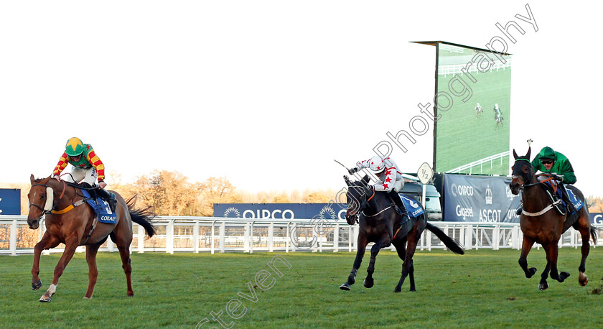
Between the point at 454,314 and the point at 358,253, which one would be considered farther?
the point at 358,253

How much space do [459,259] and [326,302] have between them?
59.6 feet

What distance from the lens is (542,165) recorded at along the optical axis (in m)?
20.4

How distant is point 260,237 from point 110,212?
25827 mm

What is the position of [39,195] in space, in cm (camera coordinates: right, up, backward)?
(-288, -33, -1469)

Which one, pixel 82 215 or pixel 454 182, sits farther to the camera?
pixel 454 182

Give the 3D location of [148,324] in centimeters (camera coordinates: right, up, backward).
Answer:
(-137, -143, -1202)

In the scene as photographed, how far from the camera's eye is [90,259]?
1614 cm

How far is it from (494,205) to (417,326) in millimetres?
51743

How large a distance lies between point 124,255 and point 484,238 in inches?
1528

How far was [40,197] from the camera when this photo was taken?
14703 millimetres

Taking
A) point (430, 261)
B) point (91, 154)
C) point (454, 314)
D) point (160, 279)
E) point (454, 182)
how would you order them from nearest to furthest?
point (454, 314), point (91, 154), point (160, 279), point (430, 261), point (454, 182)

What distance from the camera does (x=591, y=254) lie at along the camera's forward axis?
39.8 metres

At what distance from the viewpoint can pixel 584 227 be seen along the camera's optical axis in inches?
805

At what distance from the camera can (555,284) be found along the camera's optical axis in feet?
66.1

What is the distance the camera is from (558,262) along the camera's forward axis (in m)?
31.8

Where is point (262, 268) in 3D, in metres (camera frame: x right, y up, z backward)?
(-0.75, -1.98, -25.56)

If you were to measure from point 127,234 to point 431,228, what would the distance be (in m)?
5.91

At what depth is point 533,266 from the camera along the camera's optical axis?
29391mm

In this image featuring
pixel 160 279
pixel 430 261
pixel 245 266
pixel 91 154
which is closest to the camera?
pixel 91 154

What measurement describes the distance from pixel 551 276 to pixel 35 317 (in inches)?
322

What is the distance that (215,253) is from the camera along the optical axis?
36750 millimetres

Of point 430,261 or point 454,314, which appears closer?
point 454,314
